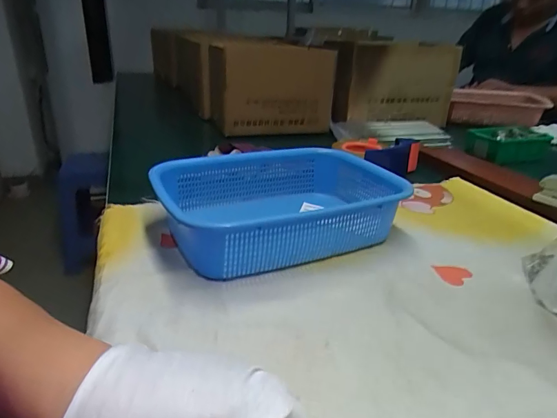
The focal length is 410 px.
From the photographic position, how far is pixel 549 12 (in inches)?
52.51

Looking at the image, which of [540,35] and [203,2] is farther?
[203,2]

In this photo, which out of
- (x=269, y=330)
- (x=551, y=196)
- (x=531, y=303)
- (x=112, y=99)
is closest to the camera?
(x=269, y=330)

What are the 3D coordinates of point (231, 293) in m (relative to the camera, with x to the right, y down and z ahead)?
(-0.045, 0.082, 0.397)

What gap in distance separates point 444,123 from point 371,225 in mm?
804

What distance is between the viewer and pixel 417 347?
0.33 m

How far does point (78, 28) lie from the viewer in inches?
78.31

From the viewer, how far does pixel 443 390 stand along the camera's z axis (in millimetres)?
299

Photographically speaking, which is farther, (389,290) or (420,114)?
(420,114)

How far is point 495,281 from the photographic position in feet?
1.45

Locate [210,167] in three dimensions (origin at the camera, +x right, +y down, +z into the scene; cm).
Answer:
(-9.2, -5.7, 55.1)

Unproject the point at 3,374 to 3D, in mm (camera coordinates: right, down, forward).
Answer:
(-144, 87, 213)

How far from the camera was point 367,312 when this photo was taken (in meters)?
0.37

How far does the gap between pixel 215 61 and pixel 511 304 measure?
32.79 inches

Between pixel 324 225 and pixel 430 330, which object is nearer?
pixel 430 330

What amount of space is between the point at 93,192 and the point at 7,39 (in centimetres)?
99.2

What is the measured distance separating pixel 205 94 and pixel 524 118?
895 mm

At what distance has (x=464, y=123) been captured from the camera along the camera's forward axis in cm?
114.0

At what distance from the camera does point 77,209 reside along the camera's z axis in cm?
184.5

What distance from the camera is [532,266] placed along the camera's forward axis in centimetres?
45.1

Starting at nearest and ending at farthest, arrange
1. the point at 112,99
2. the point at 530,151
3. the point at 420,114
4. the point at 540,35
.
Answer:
the point at 530,151
the point at 420,114
the point at 540,35
the point at 112,99

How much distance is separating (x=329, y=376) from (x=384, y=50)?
871 mm

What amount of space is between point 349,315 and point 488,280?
0.18 metres
